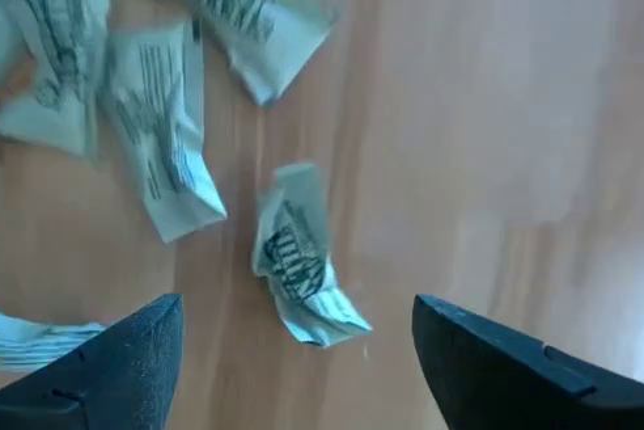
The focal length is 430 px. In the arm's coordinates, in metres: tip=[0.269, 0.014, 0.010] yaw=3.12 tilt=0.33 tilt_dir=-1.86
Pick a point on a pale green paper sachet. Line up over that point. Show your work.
Pale green paper sachet: pixel (289, 260)
Spot straight below the gripper: (294, 297)
Gap right in the picture ≈ -0.001 m
Gap up in the picture ≈ 0.011 m
Picture right, in the arm's axes = (cos(yaw), sin(yaw)) = (cos(3.12), sin(3.12)) = (-1.000, 0.022)
Picture up, in the arm's axes = (-sin(yaw), cos(yaw)) = (-0.022, -1.000)
Move = gap right × picture right + gap up × picture up = -0.001 × (-1.000, 0.022) + 0.011 × (-0.022, -1.000) = (0.001, -0.011) m
Target = tip + move = (0.269, 0.014) + (0.001, -0.011) = (0.270, 0.003) m
Distance to move = √(0.001² + (-0.011)²) = 0.011 m
Lined up before moving (within 0.02 m)? 0.011 < 0.02, so yes
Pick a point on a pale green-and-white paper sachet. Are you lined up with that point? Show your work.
Pale green-and-white paper sachet: pixel (49, 118)
Spot straight below the gripper: (294, 297)
Gap right in the picture ≈ -0.067 m
Gap up in the picture ≈ 0.050 m
Picture right, in the arm's axes = (cos(yaw), sin(yaw)) = (cos(3.12), sin(3.12)) = (-1.000, 0.022)
Picture up, in the arm's axes = (-sin(yaw), cos(yaw)) = (-0.022, -1.000)
Move = gap right × picture right + gap up × picture up = -0.067 × (-1.000, 0.022) + 0.050 × (-0.022, -1.000) = (0.066, -0.051) m
Target = tip + move = (0.269, 0.014) + (0.066, -0.051) = (0.335, -0.037) m
Distance to move = √(0.066² + (-0.051)²) = 0.083 m
Lined up (within 0.02 m)? 0.083 ≥ 0.02, so no
